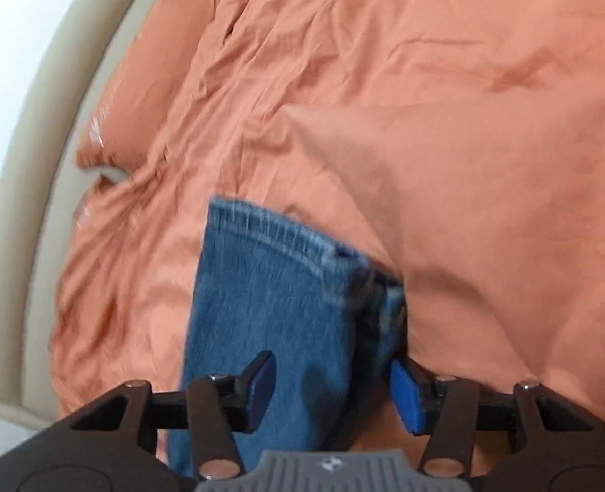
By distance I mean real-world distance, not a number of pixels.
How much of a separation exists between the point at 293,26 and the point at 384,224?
25.8cm

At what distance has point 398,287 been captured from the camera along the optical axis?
12.7 cm

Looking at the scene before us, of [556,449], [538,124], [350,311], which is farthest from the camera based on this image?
[350,311]

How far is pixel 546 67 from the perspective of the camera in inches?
4.08

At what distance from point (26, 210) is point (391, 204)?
1427 millimetres

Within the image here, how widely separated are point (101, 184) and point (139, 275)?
61.3cm

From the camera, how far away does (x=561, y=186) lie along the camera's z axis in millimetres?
78

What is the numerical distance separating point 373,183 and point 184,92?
87.8 cm

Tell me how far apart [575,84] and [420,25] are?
0.357 ft

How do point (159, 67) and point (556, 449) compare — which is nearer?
point (556, 449)

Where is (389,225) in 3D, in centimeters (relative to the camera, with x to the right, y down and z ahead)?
(3.2, -0.8, 13.6)

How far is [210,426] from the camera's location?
6.9cm

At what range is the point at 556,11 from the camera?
0.10 metres

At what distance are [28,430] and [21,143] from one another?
1.26m

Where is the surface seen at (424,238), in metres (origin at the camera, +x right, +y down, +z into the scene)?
(0.038, -0.003, 0.116)

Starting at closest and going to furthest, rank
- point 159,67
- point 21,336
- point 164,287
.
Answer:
1. point 164,287
2. point 159,67
3. point 21,336

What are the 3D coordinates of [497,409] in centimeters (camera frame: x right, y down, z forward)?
(4.6, 3.9, 7.5)

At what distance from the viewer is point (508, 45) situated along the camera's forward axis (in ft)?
0.39

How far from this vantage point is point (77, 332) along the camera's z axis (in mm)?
947

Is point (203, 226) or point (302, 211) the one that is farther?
point (203, 226)

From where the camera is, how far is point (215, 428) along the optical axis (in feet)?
0.23

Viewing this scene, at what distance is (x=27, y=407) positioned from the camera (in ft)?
4.00
